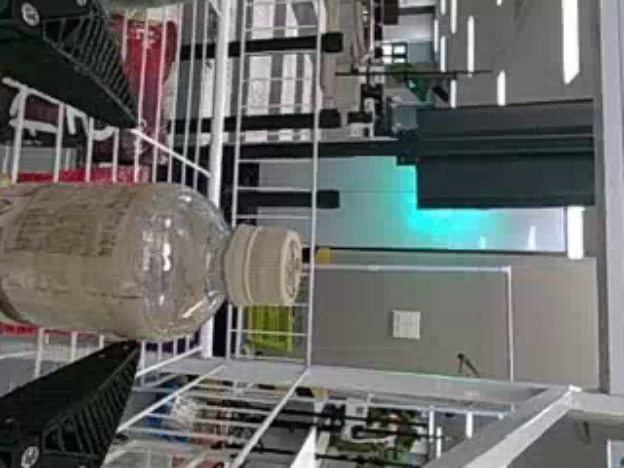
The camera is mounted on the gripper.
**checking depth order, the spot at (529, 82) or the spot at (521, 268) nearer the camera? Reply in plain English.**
The spot at (521, 268) is closest.

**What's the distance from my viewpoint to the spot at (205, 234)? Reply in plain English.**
It's 0.16 m away.

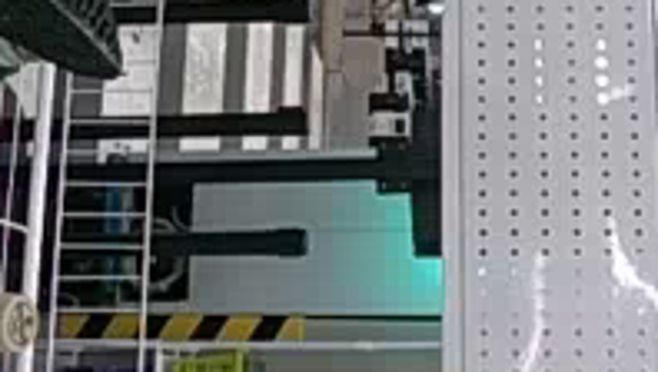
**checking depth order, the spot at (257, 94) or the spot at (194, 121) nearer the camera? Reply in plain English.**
The spot at (194, 121) is closest.

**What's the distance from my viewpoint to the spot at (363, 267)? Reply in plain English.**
It's 2.28 m away.

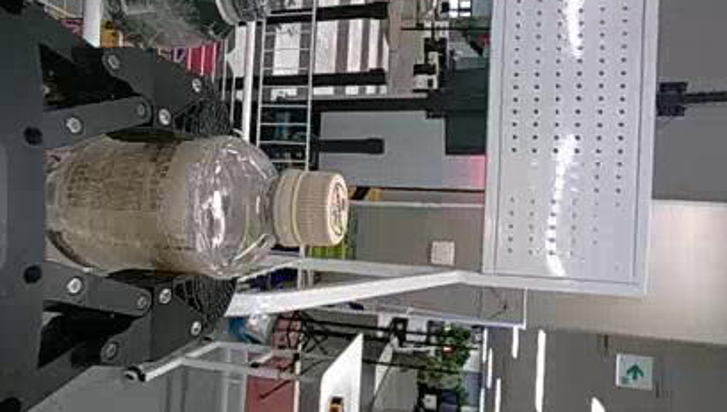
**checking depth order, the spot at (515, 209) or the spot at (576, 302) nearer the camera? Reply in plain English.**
The spot at (515, 209) is closest.

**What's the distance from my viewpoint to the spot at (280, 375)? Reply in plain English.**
It's 1.55 m away.

